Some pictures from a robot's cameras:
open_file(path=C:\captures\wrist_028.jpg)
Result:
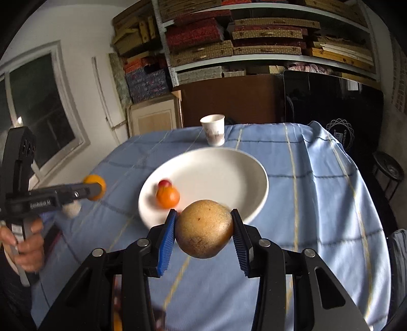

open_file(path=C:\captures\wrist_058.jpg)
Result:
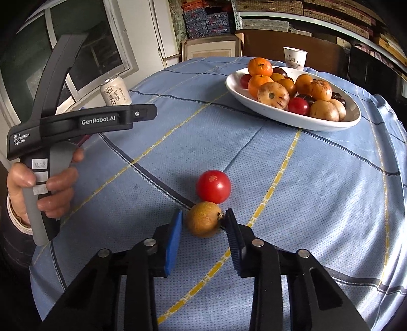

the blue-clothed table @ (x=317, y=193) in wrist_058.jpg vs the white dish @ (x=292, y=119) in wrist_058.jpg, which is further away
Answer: The white dish.
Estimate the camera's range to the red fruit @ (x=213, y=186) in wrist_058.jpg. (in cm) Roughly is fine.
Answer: 12 centimeters.
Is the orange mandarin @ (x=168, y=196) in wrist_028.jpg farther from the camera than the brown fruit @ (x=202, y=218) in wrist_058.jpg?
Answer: Yep.
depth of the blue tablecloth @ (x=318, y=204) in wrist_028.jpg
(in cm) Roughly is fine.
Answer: 22 centimeters.
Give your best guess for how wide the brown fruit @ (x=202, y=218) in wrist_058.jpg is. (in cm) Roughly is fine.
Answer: 3 centimeters.
